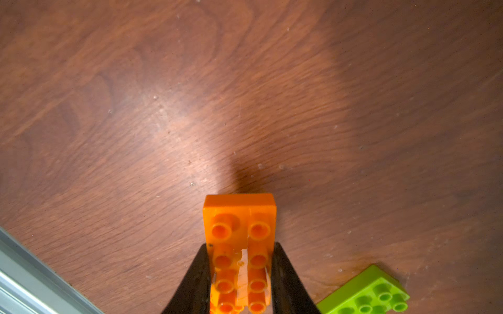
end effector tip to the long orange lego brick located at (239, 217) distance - 3 centimetres
